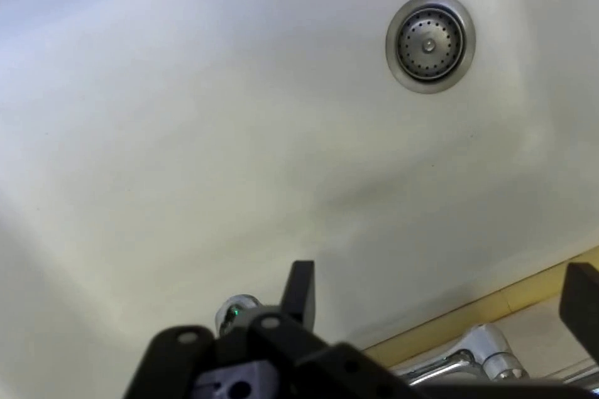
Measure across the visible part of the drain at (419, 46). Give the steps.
Real size ≈ 10.8 cm
Edge pixels: (386, 46), (474, 46)
Size in pixels = 474 - 386 = 88 px
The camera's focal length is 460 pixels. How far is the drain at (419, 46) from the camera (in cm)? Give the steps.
Distance from the camera = focal length · real size / size in pixels = 460 · 10.8 / 88 = 56.5 cm
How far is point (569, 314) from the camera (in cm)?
15.4
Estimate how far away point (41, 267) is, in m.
0.563
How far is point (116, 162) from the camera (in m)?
0.552
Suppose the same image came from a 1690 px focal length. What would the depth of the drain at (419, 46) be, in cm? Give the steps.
Distance from the camera = focal length · real size / size in pixels = 1690 · 10.8 / 88 = 207.4 cm
